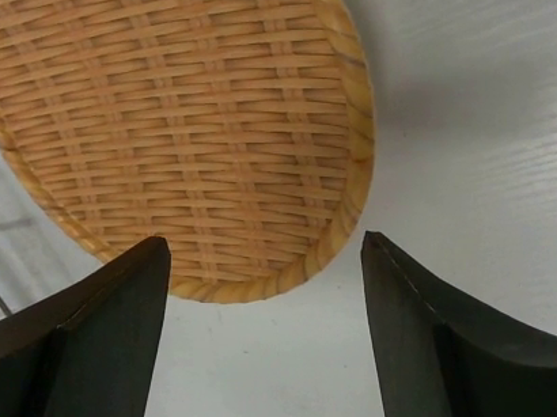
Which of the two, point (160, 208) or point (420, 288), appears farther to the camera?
point (160, 208)

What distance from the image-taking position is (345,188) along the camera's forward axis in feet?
0.588

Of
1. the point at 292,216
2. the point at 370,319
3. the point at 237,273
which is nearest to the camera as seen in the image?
the point at 370,319

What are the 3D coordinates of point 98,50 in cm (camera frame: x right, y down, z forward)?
(-6.7, -5.9, 19.8)

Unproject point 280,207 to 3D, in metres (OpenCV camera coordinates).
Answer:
(0.001, -0.001, 0.200)

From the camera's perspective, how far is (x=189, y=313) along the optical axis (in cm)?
28.7

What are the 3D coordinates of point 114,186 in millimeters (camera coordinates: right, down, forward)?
(-70, -9, 232)

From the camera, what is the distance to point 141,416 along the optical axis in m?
0.121

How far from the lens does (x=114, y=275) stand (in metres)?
0.111

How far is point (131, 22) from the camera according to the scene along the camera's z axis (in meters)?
0.186

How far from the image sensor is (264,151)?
7.50 inches

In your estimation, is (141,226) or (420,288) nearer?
(420,288)

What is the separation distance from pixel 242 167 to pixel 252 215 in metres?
0.020

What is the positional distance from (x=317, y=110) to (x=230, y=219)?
0.065 meters

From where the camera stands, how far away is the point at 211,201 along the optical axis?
0.214 m

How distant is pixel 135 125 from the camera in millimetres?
211

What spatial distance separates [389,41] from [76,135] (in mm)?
135

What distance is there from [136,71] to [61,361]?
140 millimetres

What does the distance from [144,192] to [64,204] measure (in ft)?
0.154

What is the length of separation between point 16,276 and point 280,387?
183 mm

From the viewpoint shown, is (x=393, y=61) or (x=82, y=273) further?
(x=82, y=273)

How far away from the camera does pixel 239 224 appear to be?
214 millimetres

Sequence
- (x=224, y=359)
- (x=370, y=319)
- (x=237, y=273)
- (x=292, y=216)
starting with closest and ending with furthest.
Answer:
(x=370, y=319) < (x=292, y=216) < (x=237, y=273) < (x=224, y=359)
